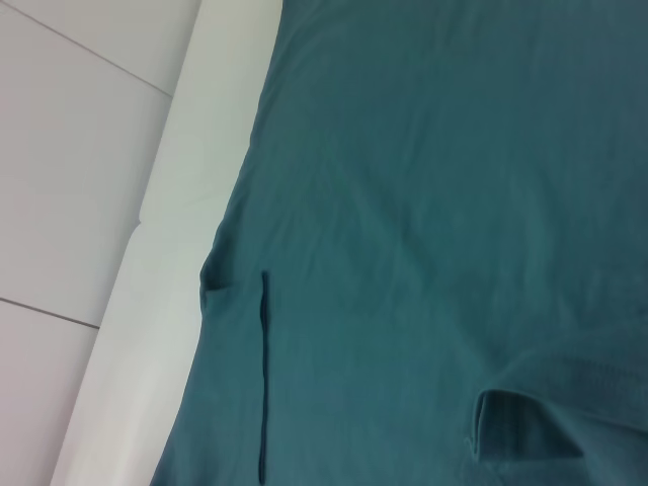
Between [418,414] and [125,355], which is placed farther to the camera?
[125,355]

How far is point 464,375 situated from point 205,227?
42.3 cm

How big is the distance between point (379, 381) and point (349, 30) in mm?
360

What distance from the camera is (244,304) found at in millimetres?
571

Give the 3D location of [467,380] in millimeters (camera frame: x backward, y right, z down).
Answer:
(-354, 79, 77)

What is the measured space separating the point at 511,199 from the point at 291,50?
0.40 m

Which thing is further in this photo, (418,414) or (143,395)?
(143,395)

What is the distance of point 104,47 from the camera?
924 millimetres

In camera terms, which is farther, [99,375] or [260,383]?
[99,375]

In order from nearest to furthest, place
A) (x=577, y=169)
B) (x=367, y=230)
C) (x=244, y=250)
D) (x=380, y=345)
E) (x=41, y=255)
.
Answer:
(x=577, y=169) → (x=380, y=345) → (x=367, y=230) → (x=244, y=250) → (x=41, y=255)

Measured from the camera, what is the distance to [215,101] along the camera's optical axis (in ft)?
2.69

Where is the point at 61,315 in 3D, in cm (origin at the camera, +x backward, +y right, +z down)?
(-86.5, -37.5, 9.8)

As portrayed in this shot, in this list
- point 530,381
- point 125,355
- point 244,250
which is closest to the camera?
point 530,381

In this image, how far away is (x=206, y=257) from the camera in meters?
0.68

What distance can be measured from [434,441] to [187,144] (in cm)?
60.7

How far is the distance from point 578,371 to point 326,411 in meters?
0.22

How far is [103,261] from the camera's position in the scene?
0.90m

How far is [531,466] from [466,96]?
0.26 m

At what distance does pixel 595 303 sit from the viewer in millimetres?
311

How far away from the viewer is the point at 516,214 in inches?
14.52

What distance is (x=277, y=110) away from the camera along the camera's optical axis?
66.7 centimetres

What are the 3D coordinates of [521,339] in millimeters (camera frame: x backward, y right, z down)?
(-336, 105, 51)

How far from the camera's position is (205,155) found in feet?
2.57
